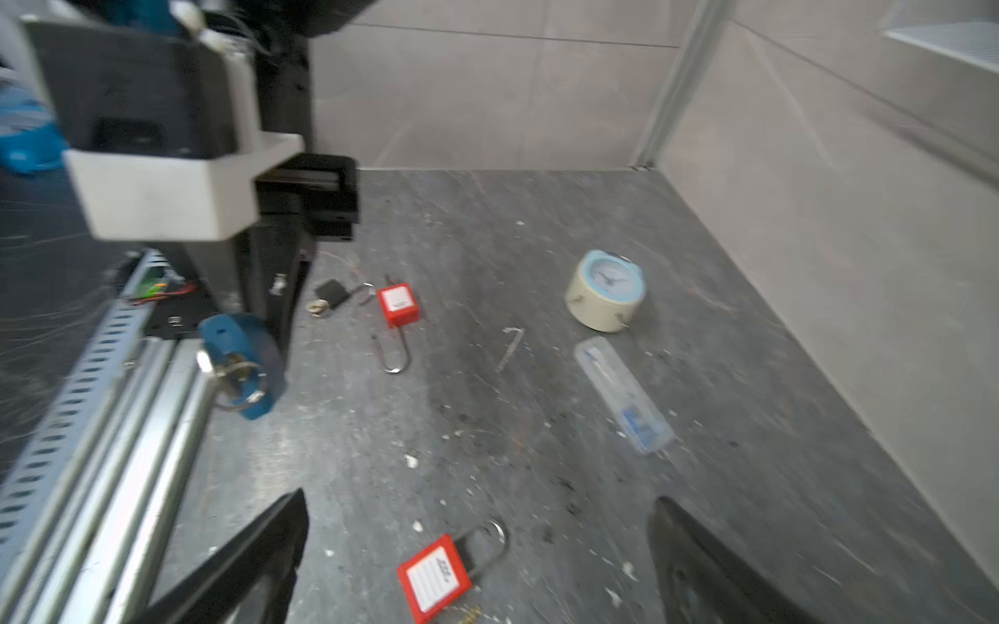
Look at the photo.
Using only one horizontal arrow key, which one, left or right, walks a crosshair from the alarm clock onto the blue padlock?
left

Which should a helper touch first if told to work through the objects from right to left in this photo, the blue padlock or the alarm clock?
the alarm clock

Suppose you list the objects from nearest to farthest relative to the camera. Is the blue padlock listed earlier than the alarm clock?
yes

